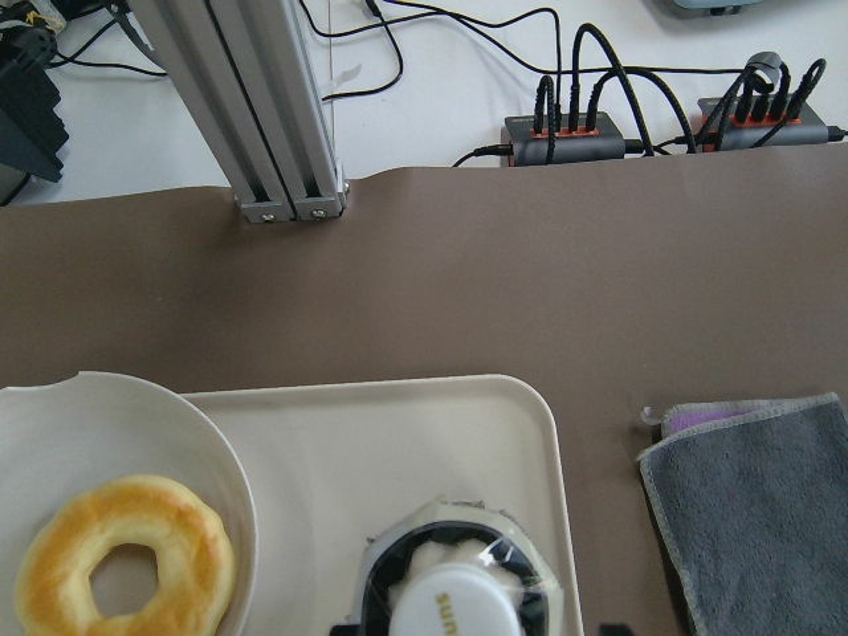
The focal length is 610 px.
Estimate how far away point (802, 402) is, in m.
0.354
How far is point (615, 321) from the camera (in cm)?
38.1
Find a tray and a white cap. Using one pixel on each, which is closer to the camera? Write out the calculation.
Tray: pixel (339, 457), depth ~ 35.4 cm
White cap: pixel (455, 599), depth ~ 16.1 cm
Comparison: 16.1 < 35.4
Closer: white cap
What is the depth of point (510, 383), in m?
0.361
